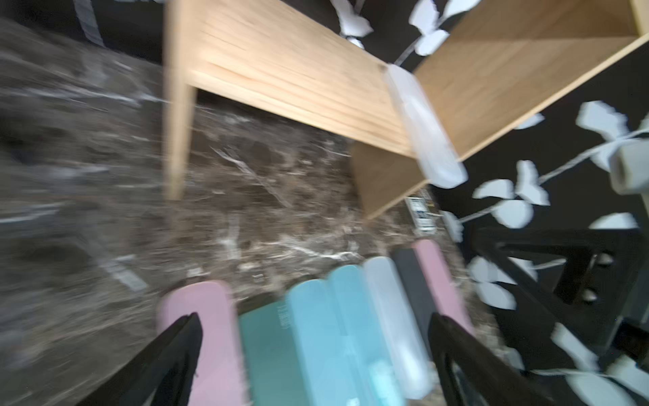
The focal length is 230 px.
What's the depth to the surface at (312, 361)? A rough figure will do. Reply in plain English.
I'd say 32 cm.
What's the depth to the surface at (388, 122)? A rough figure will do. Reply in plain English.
I'd say 31 cm.
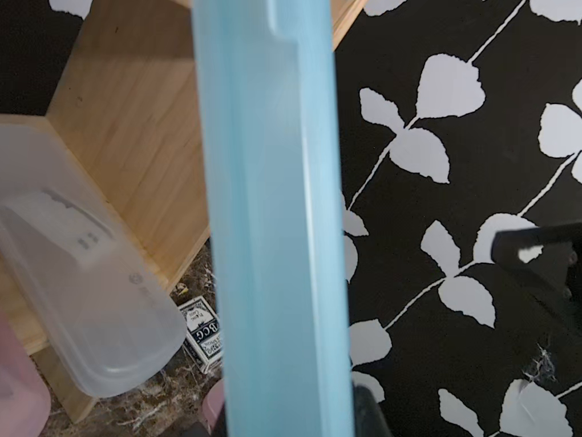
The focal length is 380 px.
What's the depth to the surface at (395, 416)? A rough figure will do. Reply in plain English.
I'd say 71 cm.
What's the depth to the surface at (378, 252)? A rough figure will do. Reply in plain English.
I'd say 68 cm.
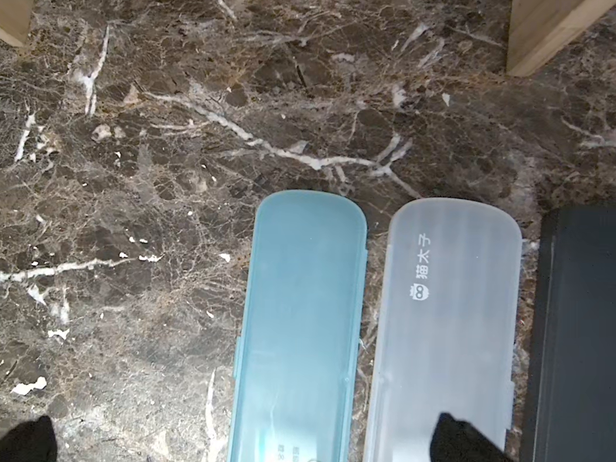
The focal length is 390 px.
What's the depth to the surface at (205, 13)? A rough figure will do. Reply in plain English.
I'd say 29 cm.
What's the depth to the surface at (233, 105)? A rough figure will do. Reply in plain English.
I'd say 29 cm.
